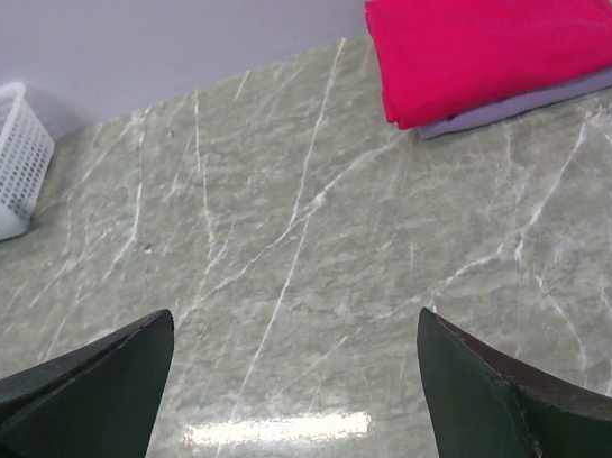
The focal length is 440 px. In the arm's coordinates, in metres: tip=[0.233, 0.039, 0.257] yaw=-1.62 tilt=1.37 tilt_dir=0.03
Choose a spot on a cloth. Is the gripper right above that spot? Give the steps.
Cloth: pixel (453, 56)
Spot straight below the gripper: (420, 424)
Error right in the image ≈ 0.080 m
Error up in the image ≈ 0.346 m
Image right, in the arm's axes = (cos(yaw), sin(yaw)) = (cos(-1.62), sin(-1.62)) = (-0.049, -0.999)
Image up, in the arm's axes = (-sin(yaw), cos(yaw)) = (0.999, -0.049)
Move = error right * image right + error up * image up = 0.080 * (-0.049, -0.999) + 0.346 * (0.999, -0.049) = (0.342, -0.097) m
Goal = tip + move = (0.233, 0.039) + (0.342, -0.097) = (0.575, -0.058) m
Distance to move = sqrt(0.342^2 + (-0.097)^2) = 0.355 m
Lined up (within 0.02 m)? 0.355 >= 0.02, so no
